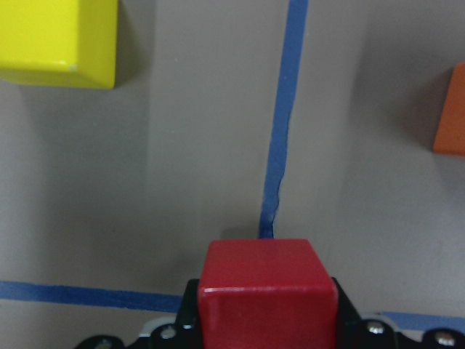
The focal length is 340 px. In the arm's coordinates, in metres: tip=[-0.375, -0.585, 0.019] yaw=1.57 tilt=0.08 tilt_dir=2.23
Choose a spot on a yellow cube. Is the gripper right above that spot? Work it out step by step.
Yellow cube: at (59, 43)
Going straight down, the gripper lands at: (260, 296)
Offset right in the image ≈ -0.073 m
Offset up in the image ≈ 0.109 m
Image right, in the arm's axes = (cos(yaw), sin(yaw)) = (cos(1.57), sin(1.57)) = (0.001, 1.000)
Image up, in the arm's axes = (-sin(yaw), cos(yaw)) = (-1.000, 0.001)
Move = offset right × image right + offset up × image up = -0.073 × (0.001, 1.000) + 0.109 × (-1.000, 0.001) = (-0.109, -0.073) m
Target = tip + move = (-0.375, -0.585) + (-0.109, -0.073) = (-0.484, -0.658) m
Distance to move = √((-0.109)² + (-0.073)²) = 0.131 m
Lined up (within 0.02 m)? 0.131 ≥ 0.02, so no
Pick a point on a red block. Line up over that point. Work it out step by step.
Red block: at (269, 292)
Going straight down, the gripper lands at: (260, 296)
Offset right in the image ≈ -0.001 m
Offset up in the image ≈ 0.019 m
Image right, in the arm's axes = (cos(yaw), sin(yaw)) = (cos(1.57), sin(1.57)) = (0.001, 1.000)
Image up, in the arm's axes = (-sin(yaw), cos(yaw)) = (-1.000, 0.001)
Move = offset right × image right + offset up × image up = -0.001 × (0.001, 1.000) + 0.019 × (-1.000, 0.001) = (-0.019, -0.001) m
Target = tip + move = (-0.375, -0.585) + (-0.019, -0.001) = (-0.394, -0.586) m
Distance to move = √((-0.019)² + (-0.001)²) = 0.019 m
Already lined up (within 0.02 m)? 0.019 < 0.02, so yes
